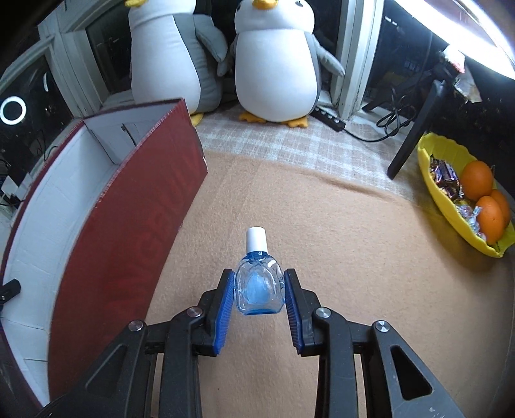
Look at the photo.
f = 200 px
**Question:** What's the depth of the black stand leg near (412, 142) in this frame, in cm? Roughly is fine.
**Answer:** 18

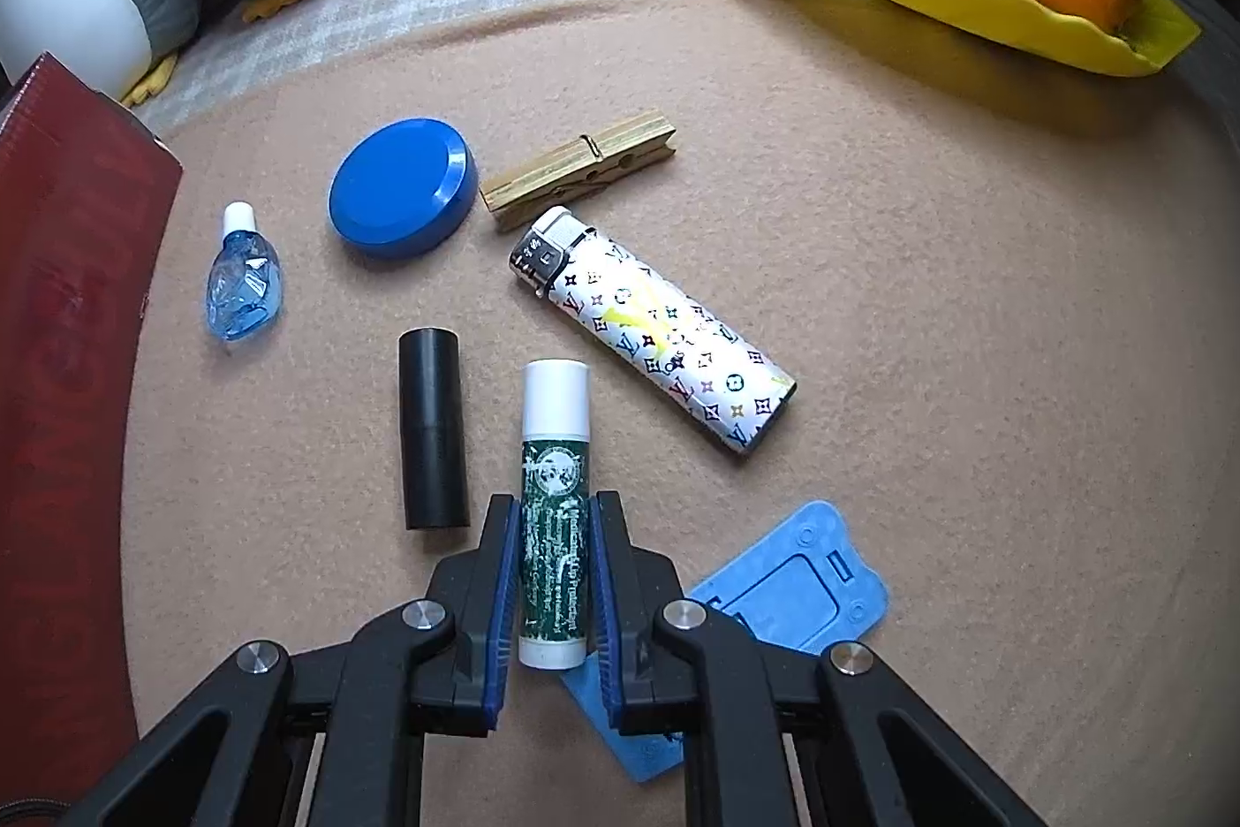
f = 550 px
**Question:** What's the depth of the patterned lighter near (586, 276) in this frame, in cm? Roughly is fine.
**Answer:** 14

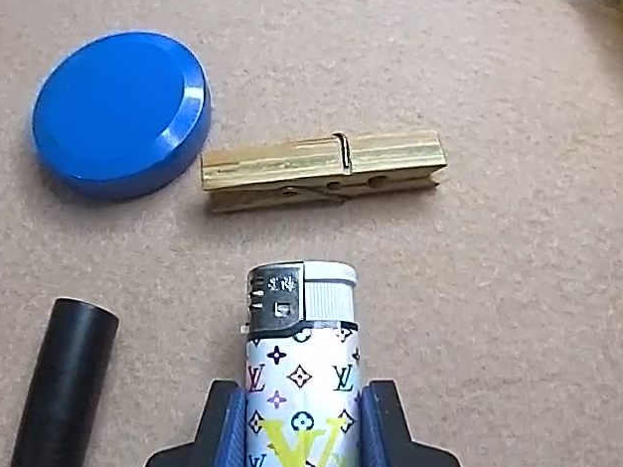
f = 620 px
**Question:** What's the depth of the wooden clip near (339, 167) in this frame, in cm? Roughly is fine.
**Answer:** 15

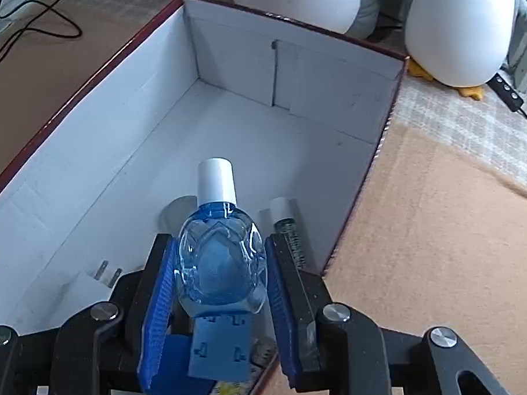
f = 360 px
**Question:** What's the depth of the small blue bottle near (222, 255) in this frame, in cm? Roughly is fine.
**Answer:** 12

